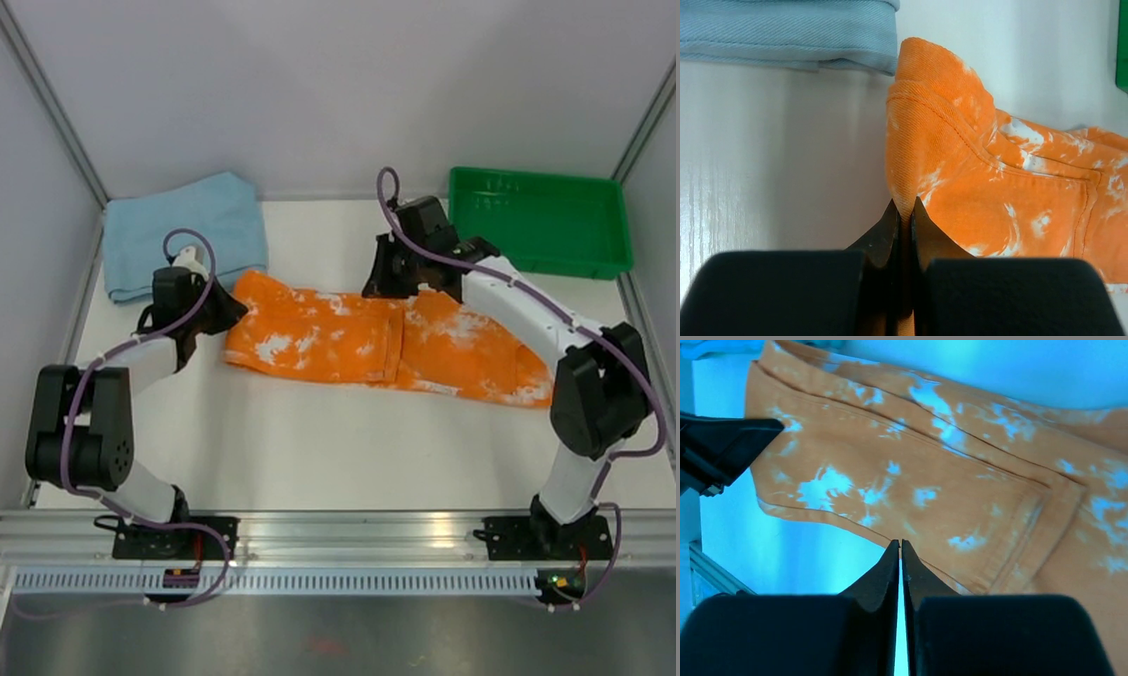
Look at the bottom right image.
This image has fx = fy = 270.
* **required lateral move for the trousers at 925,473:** right
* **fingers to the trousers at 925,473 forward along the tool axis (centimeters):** 13.2
